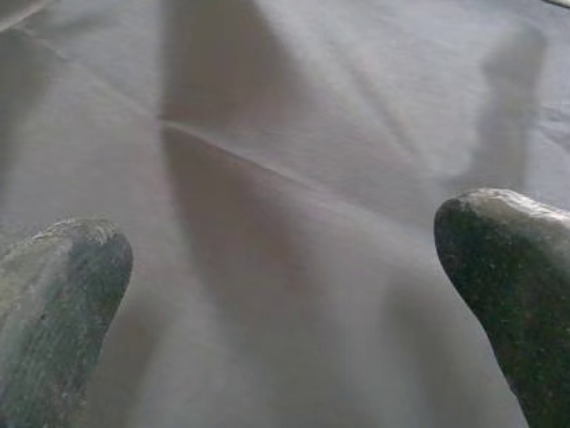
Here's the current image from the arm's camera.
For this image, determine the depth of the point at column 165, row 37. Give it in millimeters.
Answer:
253 millimeters.
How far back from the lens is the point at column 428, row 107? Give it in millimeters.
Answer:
The camera is 244 millimeters from the point at column 428, row 107.
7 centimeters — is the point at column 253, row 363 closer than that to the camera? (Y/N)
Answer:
N
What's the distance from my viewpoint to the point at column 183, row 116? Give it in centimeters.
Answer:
About 22.6 centimeters from the camera.
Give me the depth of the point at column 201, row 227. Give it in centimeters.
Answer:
About 19.1 centimeters.
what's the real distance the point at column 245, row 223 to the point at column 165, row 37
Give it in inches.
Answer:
About 4.5 inches.
